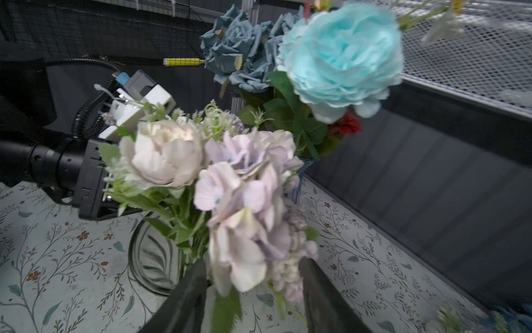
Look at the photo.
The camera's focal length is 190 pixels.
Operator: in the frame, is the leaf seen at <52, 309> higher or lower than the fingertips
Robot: lower
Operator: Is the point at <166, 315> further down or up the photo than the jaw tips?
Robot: down
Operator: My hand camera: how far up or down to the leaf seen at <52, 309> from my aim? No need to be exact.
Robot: down 23 centimeters
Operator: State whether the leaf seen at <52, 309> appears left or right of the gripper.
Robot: left
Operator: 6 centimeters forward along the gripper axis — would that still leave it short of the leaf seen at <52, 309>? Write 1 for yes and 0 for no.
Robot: 1
